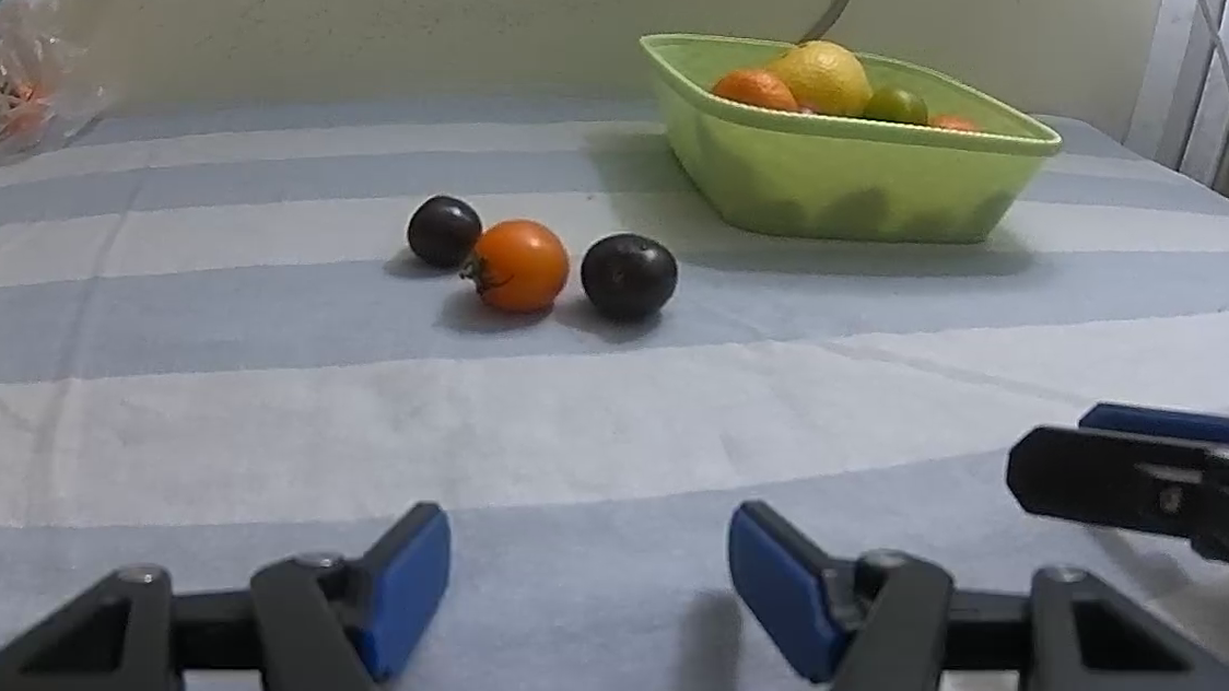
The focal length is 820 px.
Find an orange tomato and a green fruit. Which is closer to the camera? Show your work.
Orange tomato: at (518, 268), depth ~ 24.3 cm
Green fruit: at (884, 101), depth ~ 34.2 cm
Depths: 24.3 < 34.2
Answer: orange tomato
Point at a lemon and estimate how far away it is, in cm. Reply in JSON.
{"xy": [829, 81], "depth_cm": 34.1}
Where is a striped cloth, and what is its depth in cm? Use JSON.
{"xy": [173, 342], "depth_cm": 22.2}
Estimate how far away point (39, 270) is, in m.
0.251
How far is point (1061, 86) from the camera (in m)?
0.613
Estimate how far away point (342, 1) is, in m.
0.440
